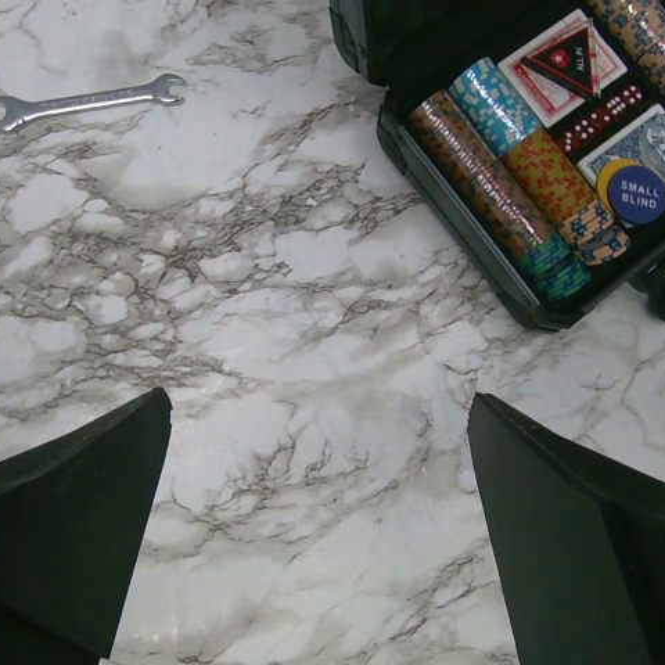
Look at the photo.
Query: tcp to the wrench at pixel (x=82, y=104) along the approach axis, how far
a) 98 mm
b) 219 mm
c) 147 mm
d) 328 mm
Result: d)
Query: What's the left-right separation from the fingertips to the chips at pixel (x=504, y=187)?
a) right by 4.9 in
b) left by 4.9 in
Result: a)
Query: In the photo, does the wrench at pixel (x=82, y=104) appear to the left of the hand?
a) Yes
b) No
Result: a)
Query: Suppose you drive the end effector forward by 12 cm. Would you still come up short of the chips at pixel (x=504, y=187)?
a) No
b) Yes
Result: b)
